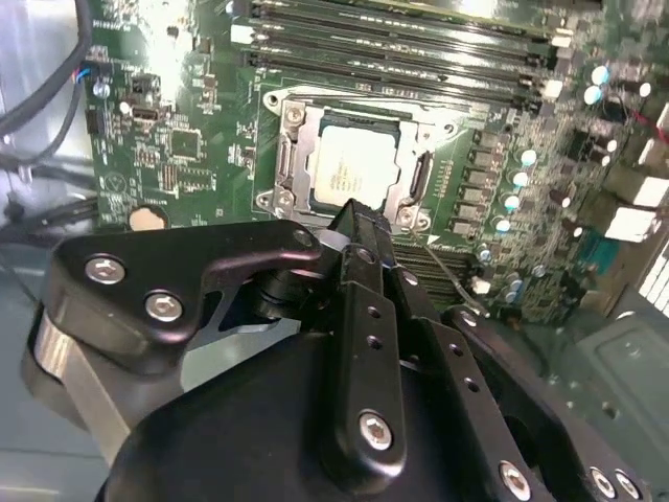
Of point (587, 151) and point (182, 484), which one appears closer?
point (182, 484)

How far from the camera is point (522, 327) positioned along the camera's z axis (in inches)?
10.86

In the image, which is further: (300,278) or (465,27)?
(465,27)

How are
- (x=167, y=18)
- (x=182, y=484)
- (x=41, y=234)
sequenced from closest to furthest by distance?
(x=182, y=484) < (x=167, y=18) < (x=41, y=234)

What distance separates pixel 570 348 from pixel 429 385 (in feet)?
0.61

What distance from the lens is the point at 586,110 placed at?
0.22 metres

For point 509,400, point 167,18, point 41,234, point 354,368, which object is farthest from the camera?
point 41,234

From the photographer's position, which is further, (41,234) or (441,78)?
(41,234)

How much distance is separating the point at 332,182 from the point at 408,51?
0.08 metres

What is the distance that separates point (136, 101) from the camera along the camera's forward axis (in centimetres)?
20.7

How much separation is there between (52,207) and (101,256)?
0.760 feet

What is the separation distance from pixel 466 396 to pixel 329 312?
0.04 m

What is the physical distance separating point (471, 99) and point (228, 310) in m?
0.17

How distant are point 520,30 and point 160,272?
0.677ft

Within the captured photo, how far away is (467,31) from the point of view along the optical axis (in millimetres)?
201

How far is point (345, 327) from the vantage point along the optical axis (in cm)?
8.6

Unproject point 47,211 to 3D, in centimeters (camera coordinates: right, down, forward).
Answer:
(-17.6, -2.2, 25.3)

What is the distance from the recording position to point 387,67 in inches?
8.17

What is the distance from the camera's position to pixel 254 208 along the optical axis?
245 millimetres

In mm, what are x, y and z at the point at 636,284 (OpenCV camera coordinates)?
(170, 21, 229)

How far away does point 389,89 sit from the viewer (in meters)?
0.21

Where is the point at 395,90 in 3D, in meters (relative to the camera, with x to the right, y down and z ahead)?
(0.032, -0.081, 0.213)

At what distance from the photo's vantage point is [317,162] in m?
0.23
